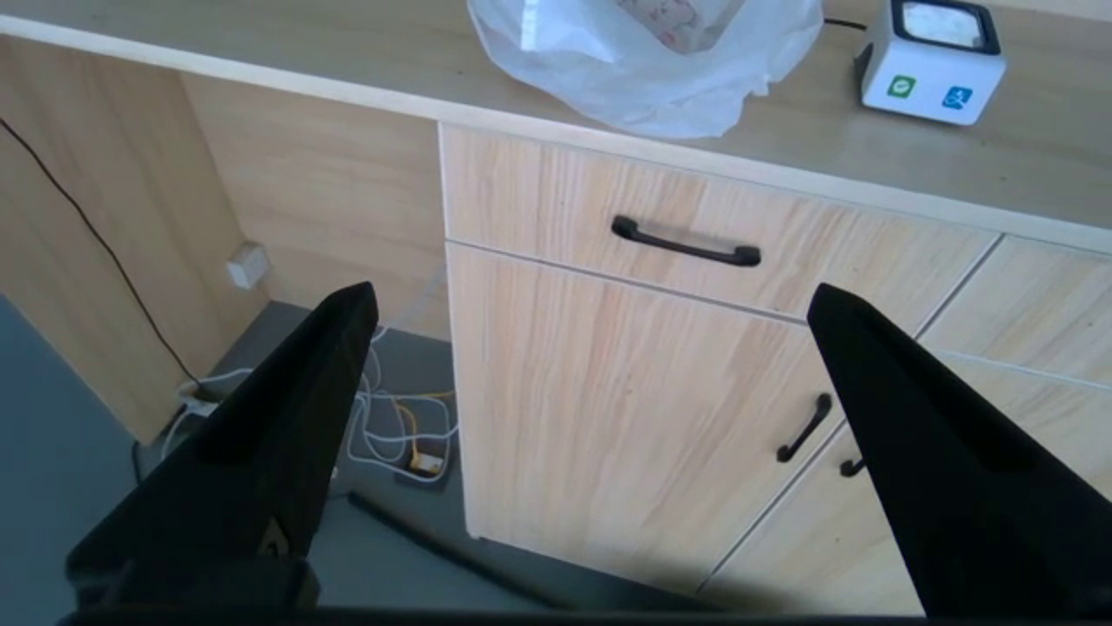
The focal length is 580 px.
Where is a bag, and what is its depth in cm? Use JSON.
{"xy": [654, 63], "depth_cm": 37.6}
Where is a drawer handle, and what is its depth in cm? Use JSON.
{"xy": [742, 258], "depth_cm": 48.9}
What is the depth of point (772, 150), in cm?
45.1
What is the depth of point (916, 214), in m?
0.44
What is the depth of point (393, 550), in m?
1.16
